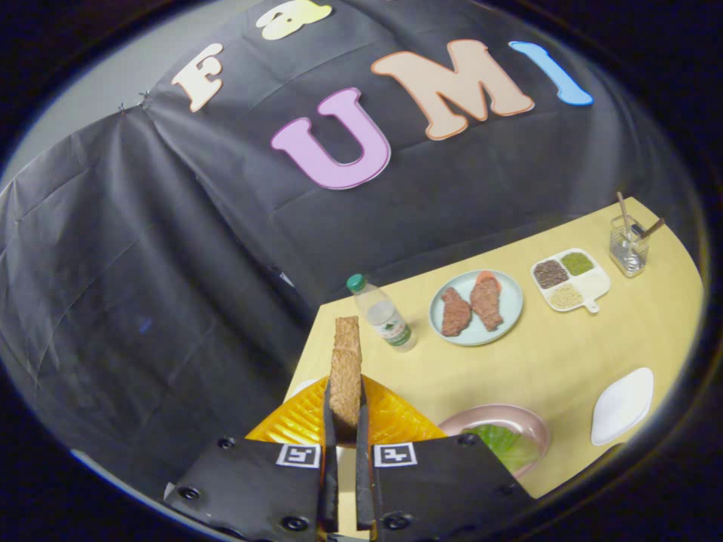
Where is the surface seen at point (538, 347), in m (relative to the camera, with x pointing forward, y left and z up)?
(0.351, -0.330, -0.157)

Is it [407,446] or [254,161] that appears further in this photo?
[254,161]

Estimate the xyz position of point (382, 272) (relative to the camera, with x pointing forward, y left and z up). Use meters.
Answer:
(0.891, -0.078, -0.007)

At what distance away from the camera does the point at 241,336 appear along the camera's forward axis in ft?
2.49

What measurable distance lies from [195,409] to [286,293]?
0.61 metres

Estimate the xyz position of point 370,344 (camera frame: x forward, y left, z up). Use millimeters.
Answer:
(606, -23, -215)

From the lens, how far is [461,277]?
1.922 feet

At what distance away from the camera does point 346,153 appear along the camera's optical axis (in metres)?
0.65

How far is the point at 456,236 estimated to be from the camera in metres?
0.75

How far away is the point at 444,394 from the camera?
38.4 cm

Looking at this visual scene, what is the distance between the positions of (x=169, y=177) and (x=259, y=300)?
66.7cm

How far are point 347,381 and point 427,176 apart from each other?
683mm

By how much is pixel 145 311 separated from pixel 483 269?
966mm

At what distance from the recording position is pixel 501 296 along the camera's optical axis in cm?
48.9

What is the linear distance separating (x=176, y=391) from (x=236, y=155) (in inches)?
36.03

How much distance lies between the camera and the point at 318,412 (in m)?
0.09

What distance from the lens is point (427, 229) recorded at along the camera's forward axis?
75.6 centimetres

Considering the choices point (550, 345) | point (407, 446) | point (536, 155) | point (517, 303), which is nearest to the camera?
point (407, 446)

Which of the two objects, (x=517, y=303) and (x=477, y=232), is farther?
(x=477, y=232)

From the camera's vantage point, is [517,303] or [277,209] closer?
[517,303]

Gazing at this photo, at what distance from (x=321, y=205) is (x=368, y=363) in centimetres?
56.4

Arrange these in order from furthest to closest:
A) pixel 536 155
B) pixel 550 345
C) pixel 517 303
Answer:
1. pixel 536 155
2. pixel 517 303
3. pixel 550 345

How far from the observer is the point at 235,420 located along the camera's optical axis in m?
0.59
